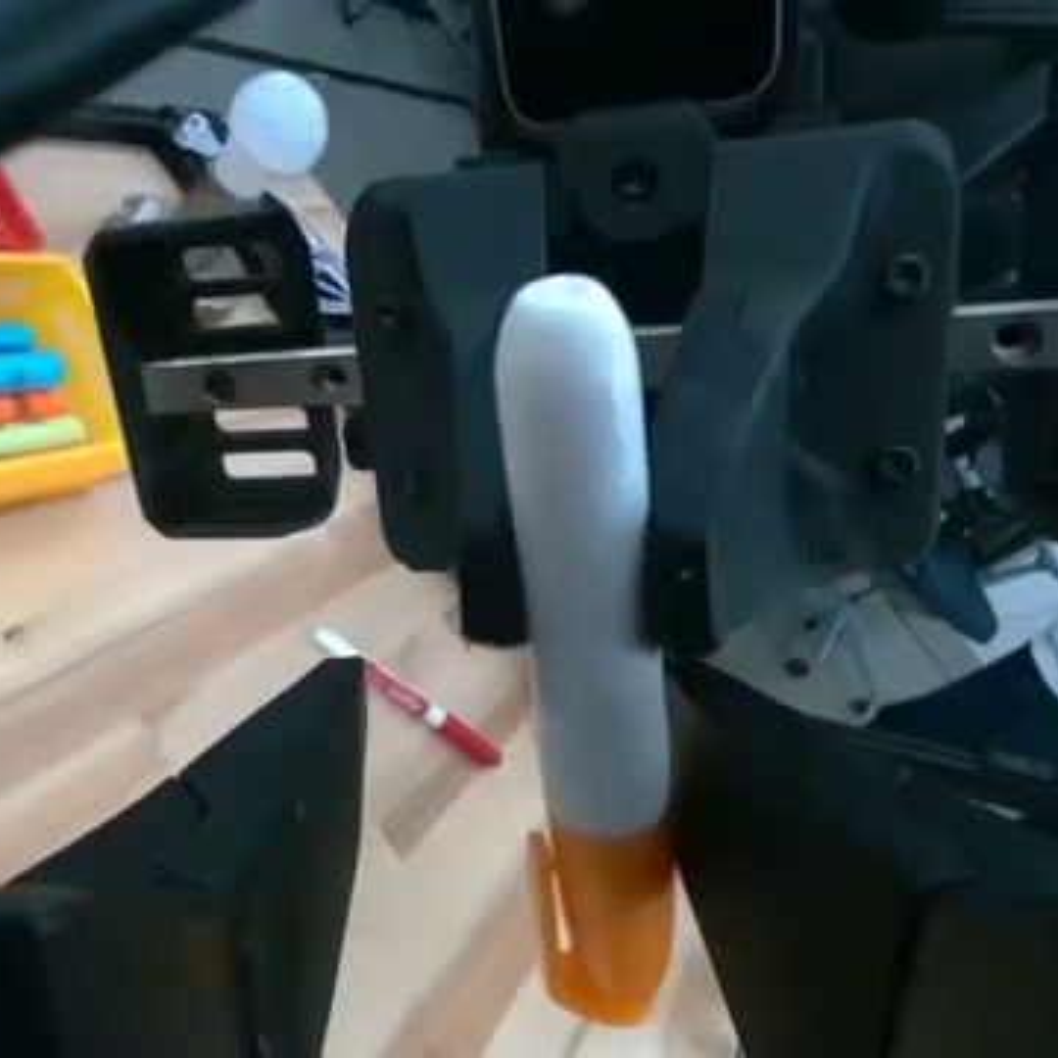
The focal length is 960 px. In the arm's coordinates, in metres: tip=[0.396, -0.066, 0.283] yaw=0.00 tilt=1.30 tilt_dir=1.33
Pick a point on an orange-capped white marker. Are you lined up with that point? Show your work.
Orange-capped white marker: at (571, 395)
Going straight down, the gripper lands at: (517, 703)
Offset right in the image ≈ -0.031 m (measured in the arm's xy plane; from this camera angle, the point appears right of the landing spot)
Offset up in the image ≈ -0.011 m (measured in the arm's xy plane; from this camera angle, the point appears above the landing spot)
Image right, in the arm's axes = (cos(yaw), sin(yaw)) = (cos(0.00), sin(0.00)) = (1.000, 0.000)
Image up, in the arm's axes = (-sin(yaw), cos(yaw)) = (0.000, 1.000)
Move = offset right · image right + offset up · image up = -0.031 · (1.000, 0.000) + (-0.011) · (0.000, 1.000) = (-0.031, -0.011) m
New position = tip + move = (0.396, -0.066) + (-0.031, -0.011) = (0.365, -0.077) m
Length of the move = √((-0.031)² + (-0.011)²) = 0.033 m
Lined up (within 0.02 m)? 0.033 ≥ 0.02, so no
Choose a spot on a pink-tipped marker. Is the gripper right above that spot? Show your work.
Pink-tipped marker: at (401, 700)
Going straight down, the gripper lands at: (517, 703)
Offset right in the image ≈ 0.195 m (measured in the arm's xy plane; from this camera angle, the point appears left of the landing spot)
Offset up in the image ≈ 0.281 m
Image right, in the arm's axes = (cos(yaw), sin(yaw)) = (cos(0.00), sin(0.00)) = (1.000, 0.000)
Image up, in the arm's axes = (-sin(yaw), cos(yaw)) = (0.000, 1.000)
Move = offset right · image right + offset up · image up = 0.195 · (1.000, 0.000) + 0.281 · (0.000, 1.000) = (0.195, 0.281) m
New position = tip + move = (0.396, -0.066) + (0.195, 0.281) = (0.591, 0.215) m
Length of the move = √(0.195² + 0.281²) = 0.342 m
Lined up (within 0.02 m)? 0.342 ≥ 0.02, so no
